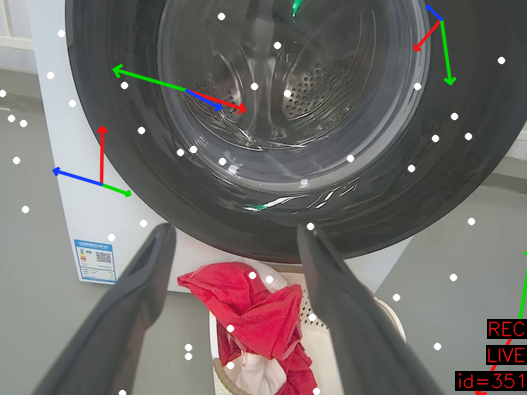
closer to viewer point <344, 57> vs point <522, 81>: point <522, 81>
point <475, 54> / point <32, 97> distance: 1169 millimetres
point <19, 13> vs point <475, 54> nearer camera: point <475, 54>
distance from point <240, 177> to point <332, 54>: 201 millimetres
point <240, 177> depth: 440 millimetres
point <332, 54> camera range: 384 millimetres
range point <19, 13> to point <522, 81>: 1289 millimetres
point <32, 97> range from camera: 925 millimetres
